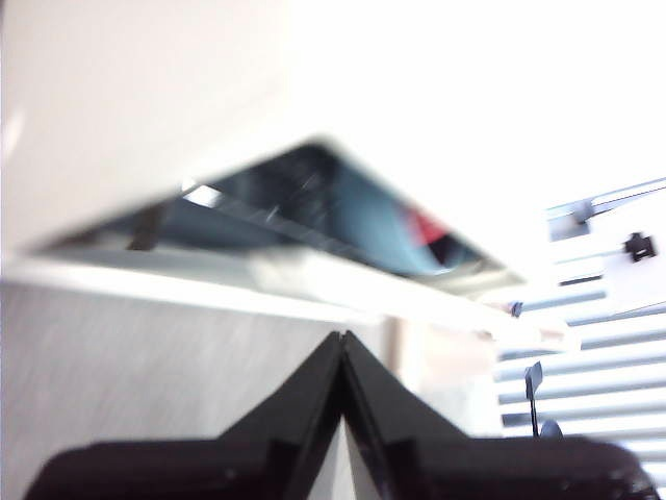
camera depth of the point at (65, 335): 25 centimetres
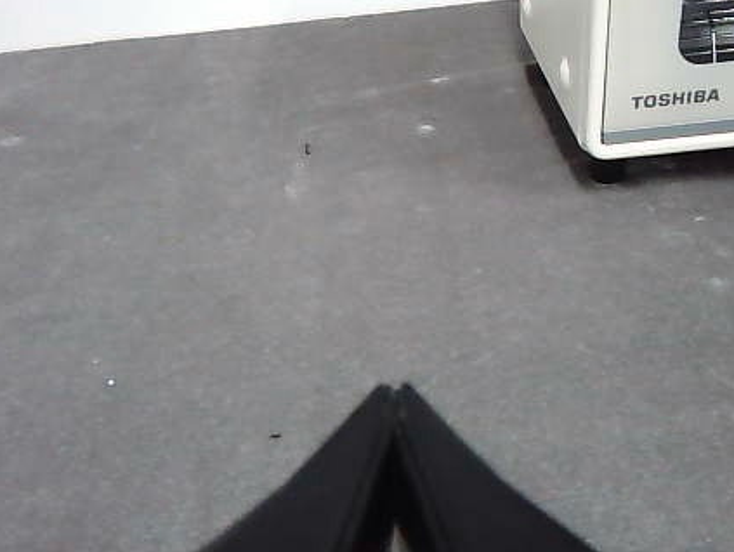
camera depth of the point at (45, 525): 27 centimetres
